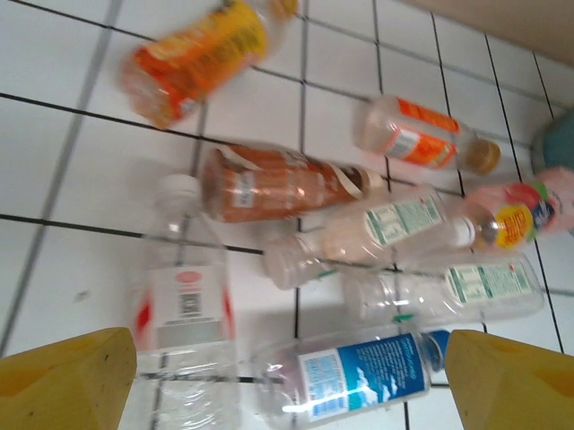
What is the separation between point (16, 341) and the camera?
228mm

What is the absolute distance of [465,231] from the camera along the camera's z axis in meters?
0.324

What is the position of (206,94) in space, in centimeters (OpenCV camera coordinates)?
(-6.7, -10.5, 30.2)

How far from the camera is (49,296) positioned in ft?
0.795

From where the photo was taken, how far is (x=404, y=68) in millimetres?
454

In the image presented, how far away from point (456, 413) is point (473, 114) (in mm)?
362

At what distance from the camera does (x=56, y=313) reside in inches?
9.45

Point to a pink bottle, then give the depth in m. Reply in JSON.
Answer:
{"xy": [520, 210], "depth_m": 0.329}

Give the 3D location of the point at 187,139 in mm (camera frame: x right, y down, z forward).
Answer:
(-88, -70, 320)

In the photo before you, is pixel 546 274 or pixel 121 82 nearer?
pixel 121 82

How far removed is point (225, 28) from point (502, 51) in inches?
18.50

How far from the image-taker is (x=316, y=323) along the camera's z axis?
0.297 m

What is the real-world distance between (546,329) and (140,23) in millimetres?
526

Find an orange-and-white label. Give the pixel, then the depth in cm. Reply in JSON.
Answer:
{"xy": [421, 138], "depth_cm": 34.0}

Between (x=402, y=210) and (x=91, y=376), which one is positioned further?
(x=402, y=210)

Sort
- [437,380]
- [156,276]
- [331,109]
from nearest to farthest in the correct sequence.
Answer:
[156,276], [437,380], [331,109]

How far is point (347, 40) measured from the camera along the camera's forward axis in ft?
1.440

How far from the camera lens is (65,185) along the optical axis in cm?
27.2

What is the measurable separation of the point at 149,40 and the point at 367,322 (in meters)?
0.330
